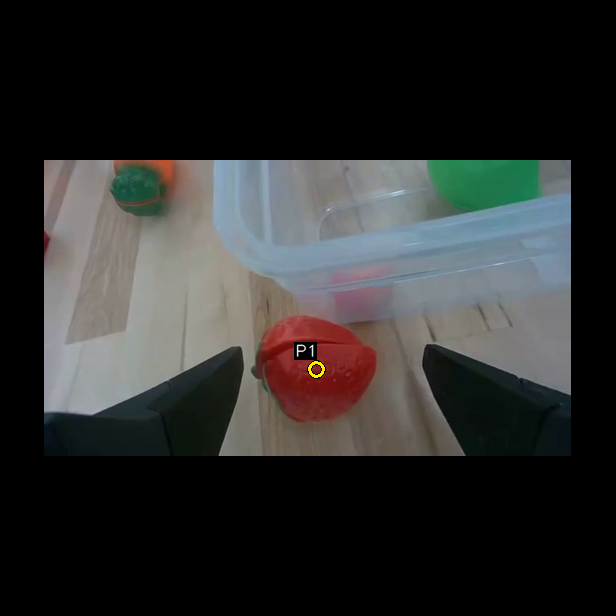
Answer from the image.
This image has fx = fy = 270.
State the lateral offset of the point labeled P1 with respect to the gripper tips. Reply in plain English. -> 0.8 centimetres left.
